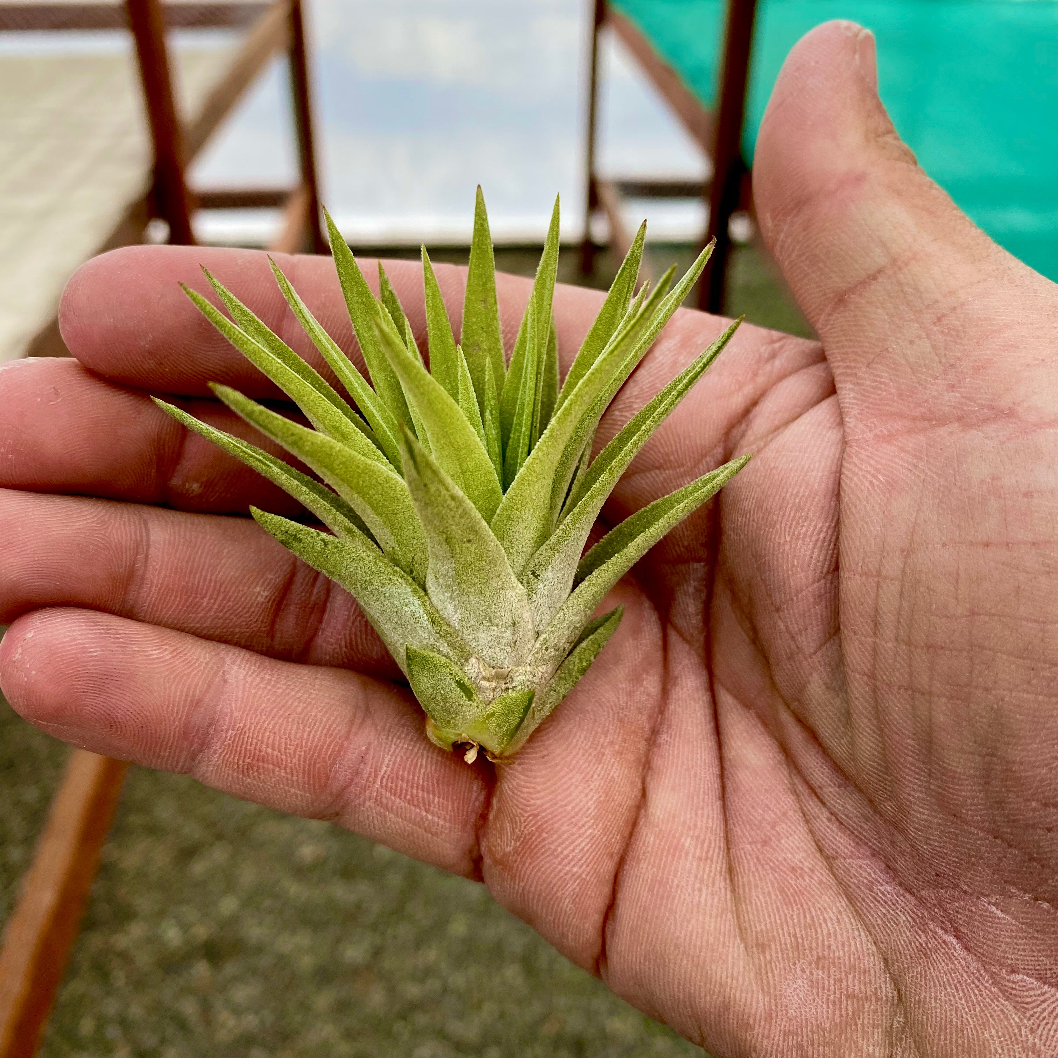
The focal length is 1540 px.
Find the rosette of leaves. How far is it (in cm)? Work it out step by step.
Pixel: (466, 476)
Opposite edges: (330, 222), (550, 709)
Span in the image = √((550 - 330)² + (709 - 222)²) = 534 px
Actual span ≈ 7.3 cm
Distance from the camera = focal length × actual span / span in the image = 1540 × 7.3 / 534 = 21.1 cm
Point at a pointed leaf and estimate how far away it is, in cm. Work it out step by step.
Pixel: (573, 432)
Opposite edges: (503, 549), (707, 251)
Span in the image = √((707 - 503)² + (549 - 251)²) = 361 px
Actual span ≈ 4.8 cm
Distance from the camera = focal length × actual span / span in the image = 1540 × 4.8 / 361 = 20.5 cm
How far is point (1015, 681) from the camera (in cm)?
20.0
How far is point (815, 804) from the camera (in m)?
0.22
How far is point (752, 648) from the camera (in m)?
0.23
